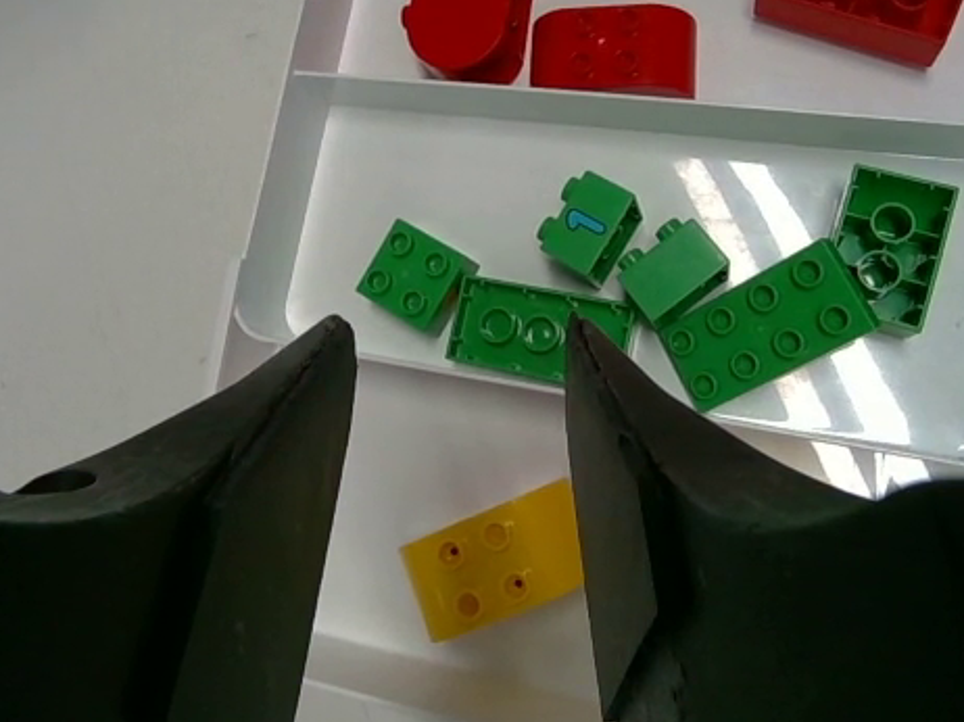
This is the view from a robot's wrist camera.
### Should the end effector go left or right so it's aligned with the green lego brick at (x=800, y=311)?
Right.

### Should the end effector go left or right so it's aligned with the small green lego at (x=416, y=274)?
Left.

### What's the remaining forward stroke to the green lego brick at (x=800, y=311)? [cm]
Approximately 6.3 cm.

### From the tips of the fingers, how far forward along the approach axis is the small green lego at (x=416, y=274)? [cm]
Approximately 9.9 cm.

